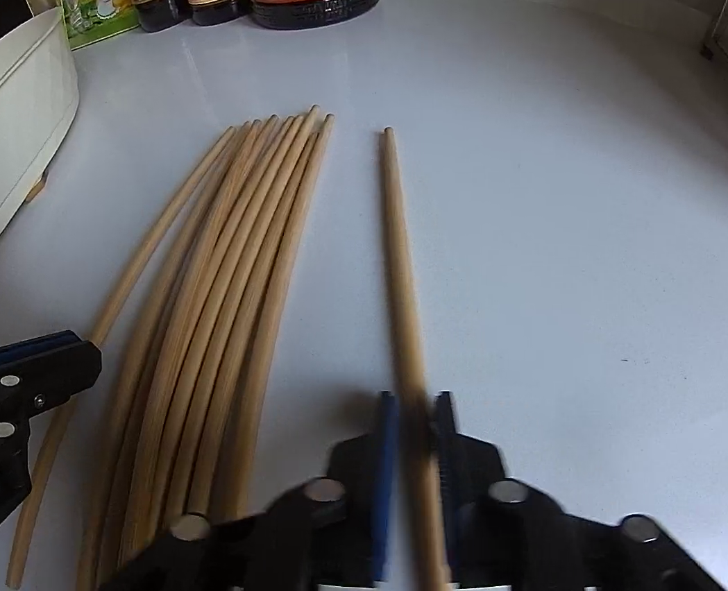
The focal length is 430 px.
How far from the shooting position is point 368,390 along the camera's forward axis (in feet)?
0.435

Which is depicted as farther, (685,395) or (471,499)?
(685,395)

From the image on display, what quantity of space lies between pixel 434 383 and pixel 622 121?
7.22 inches

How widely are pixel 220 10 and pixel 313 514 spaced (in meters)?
0.367

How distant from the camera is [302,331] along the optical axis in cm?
14.5

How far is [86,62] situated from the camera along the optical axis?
31.5 cm

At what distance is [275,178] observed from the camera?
6.99 inches

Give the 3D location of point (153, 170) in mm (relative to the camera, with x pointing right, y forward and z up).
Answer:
(-112, 200, 66)

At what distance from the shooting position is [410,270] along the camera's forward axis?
152mm

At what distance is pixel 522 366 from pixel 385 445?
0.060 m

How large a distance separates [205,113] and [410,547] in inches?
9.25

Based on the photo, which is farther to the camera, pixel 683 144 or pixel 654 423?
pixel 683 144

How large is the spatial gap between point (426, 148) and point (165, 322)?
134mm

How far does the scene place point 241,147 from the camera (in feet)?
0.599

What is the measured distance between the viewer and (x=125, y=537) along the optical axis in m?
0.108

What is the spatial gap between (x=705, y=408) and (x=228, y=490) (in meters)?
0.166

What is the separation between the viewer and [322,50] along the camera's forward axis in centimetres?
24.3

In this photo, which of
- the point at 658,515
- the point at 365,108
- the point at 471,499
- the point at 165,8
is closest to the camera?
the point at 471,499

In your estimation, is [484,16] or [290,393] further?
[484,16]

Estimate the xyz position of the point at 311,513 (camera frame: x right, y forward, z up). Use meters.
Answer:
(-0.011, 0.071, -0.040)

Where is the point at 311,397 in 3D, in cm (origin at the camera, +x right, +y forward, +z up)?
(-1.7, 13.3, -3.2)

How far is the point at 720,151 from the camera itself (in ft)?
0.583

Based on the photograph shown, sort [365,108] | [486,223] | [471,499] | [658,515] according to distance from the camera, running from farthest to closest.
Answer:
[365,108] > [486,223] > [658,515] > [471,499]
